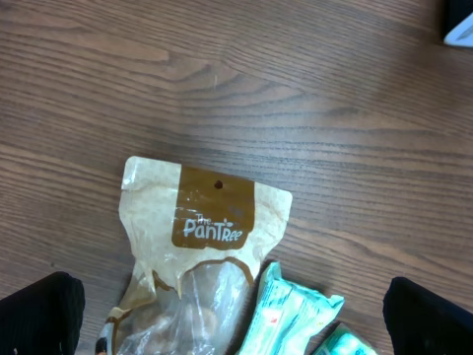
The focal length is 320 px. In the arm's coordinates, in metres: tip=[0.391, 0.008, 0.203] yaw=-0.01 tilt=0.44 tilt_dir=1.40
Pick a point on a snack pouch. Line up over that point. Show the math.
Snack pouch: at (204, 218)
Spot straight below the gripper: (214, 217)
Offset right in the picture ≈ -0.008 m
Offset up in the picture ≈ 0.000 m
Picture right, in the arm's axes = (cos(yaw), sin(yaw)) = (cos(-0.01), sin(-0.01)) = (1.000, -0.010)
Picture up, in the arm's axes = (-sin(yaw), cos(yaw)) = (0.010, 1.000)
Move = offset right × picture right + offset up × picture up = -0.008 × (1.000, -0.010) + 0.000 × (0.010, 1.000) = (-0.008, 0.000) m
Target = tip + move = (0.391, 0.008) + (-0.008, 0.000) = (0.383, 0.008) m
Distance to move = √((-0.008)² + 0.000²) = 0.008 m
Lined up before the move (within 0.02 m)? 0.008 < 0.02, so yes
